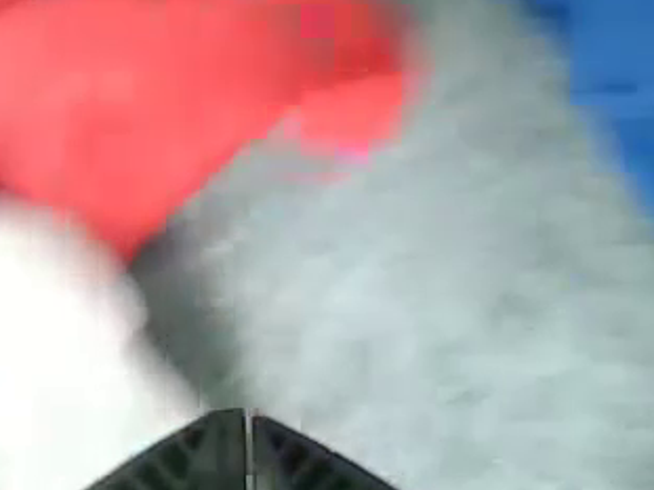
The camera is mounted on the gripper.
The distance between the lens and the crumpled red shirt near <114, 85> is 17.2 centimetres.
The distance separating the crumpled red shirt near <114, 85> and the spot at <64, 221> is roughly 3.3 centimetres.
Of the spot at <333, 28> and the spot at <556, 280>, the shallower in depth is the spot at <333, 28>.
